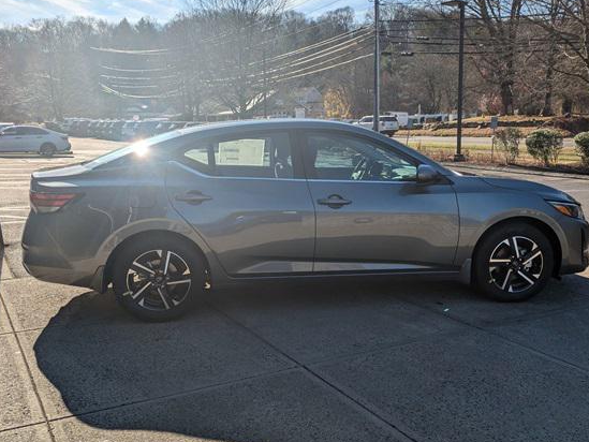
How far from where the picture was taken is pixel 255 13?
46279 mm

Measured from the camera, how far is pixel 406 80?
76229 mm

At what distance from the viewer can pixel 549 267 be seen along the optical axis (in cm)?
491

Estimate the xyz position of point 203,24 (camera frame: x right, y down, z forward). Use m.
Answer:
(-7.58, -16.38, 48.42)

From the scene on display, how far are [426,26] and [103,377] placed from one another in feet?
169

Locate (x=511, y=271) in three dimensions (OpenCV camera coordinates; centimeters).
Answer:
(183, 43, 486)

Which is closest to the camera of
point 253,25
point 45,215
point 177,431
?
point 177,431

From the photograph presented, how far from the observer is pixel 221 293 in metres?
5.26

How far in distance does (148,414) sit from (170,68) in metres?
60.1

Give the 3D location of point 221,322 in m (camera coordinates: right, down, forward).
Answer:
(-0.57, 0.79, 4.53)

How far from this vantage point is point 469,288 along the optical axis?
529 centimetres

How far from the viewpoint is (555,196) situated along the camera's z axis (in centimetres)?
496

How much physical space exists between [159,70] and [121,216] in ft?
226

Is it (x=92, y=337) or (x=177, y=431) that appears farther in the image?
(x=92, y=337)

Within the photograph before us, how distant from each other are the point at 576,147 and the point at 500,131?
3.65 metres

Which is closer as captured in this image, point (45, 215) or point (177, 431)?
point (177, 431)

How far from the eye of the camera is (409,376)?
11.6 feet

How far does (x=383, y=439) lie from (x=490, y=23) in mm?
48522

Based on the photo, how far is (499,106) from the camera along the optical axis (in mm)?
61036

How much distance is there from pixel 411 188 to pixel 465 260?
76cm

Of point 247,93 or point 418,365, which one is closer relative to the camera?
point 418,365

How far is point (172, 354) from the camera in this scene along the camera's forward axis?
3.93m

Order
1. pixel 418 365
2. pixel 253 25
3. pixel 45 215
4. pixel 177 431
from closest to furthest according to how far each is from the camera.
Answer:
pixel 177 431, pixel 418 365, pixel 45 215, pixel 253 25
